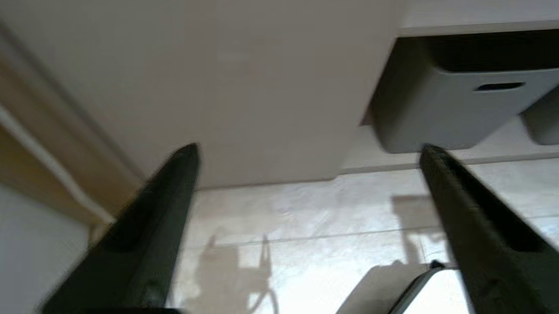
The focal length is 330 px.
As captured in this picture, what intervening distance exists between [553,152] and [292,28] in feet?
2.61

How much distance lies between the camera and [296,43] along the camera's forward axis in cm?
37.9

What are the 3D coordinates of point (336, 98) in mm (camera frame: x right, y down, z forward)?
(82, -86, 485)

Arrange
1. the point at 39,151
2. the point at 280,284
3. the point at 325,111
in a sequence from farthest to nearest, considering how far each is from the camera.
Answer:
the point at 280,284, the point at 325,111, the point at 39,151

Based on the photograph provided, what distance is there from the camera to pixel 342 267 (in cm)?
70.3

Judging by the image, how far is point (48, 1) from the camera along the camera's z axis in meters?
0.30

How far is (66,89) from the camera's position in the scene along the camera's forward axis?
408 millimetres

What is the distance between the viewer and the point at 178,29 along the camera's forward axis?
0.34 m

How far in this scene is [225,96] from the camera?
0.45 meters

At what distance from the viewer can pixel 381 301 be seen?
672 millimetres

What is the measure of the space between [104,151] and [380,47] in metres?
0.42

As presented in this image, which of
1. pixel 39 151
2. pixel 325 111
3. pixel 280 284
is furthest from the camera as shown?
pixel 280 284

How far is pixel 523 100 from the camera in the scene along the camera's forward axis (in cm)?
58.9

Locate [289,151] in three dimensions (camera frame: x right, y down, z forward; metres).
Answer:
(0.018, -0.010, 0.626)

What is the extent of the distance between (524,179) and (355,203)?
0.43 meters

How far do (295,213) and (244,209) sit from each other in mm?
117

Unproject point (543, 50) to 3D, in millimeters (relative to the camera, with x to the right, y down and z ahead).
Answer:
(477, -193, 594)

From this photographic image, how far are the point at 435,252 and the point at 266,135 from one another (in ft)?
1.54

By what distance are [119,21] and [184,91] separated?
0.394 ft

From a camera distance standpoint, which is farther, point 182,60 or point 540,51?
point 540,51

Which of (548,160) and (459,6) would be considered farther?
(548,160)

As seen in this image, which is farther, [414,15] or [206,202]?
[206,202]

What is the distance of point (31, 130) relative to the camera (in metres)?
0.39
